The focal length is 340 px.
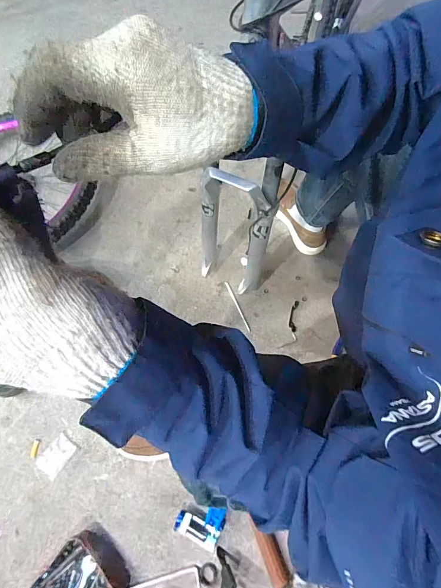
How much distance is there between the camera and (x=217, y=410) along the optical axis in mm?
238

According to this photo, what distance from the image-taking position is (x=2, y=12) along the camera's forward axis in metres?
1.53

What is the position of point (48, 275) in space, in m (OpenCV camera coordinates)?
(-0.091, -0.012, 0.178)

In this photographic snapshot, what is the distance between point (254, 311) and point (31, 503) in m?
0.67

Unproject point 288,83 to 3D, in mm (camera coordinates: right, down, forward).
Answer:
(47, -147, 218)

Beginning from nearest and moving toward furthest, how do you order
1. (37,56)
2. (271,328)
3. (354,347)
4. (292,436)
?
1. (37,56)
2. (292,436)
3. (354,347)
4. (271,328)

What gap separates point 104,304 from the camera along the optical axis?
192mm

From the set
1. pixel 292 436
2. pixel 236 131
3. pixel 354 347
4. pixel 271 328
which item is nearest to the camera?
pixel 236 131

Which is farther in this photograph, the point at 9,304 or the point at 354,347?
the point at 354,347

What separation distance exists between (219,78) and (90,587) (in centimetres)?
91.9

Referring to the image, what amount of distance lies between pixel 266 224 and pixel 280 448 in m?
0.52

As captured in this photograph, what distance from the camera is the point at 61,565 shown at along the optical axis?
0.76 metres

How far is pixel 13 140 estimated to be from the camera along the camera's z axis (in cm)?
121.4

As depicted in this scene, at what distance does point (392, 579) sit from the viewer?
0.23 metres

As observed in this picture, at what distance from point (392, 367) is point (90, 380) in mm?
236

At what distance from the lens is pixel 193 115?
19.2 centimetres

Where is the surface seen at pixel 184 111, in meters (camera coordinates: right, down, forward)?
(-0.022, -0.110, 0.188)

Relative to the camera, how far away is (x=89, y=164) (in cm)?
19.7

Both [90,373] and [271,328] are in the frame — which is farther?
[271,328]

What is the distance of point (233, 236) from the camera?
1.07 meters

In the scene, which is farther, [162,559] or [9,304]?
[162,559]

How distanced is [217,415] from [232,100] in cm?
20.3

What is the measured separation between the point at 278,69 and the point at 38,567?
3.166ft
